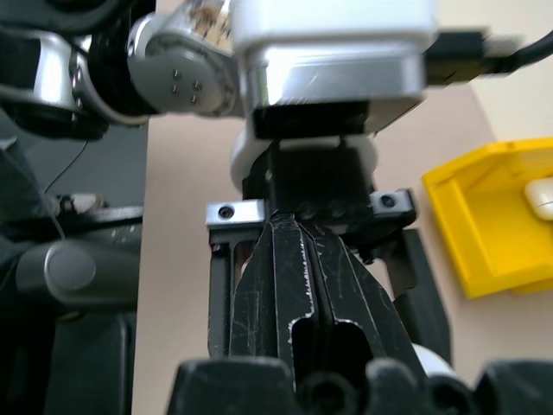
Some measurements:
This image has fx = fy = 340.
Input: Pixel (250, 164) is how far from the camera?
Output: 0.151 meters
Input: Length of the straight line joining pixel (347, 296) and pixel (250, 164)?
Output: 0.097 meters
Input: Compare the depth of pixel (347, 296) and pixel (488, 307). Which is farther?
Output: pixel (488, 307)
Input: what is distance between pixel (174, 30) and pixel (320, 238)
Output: 0.153 meters
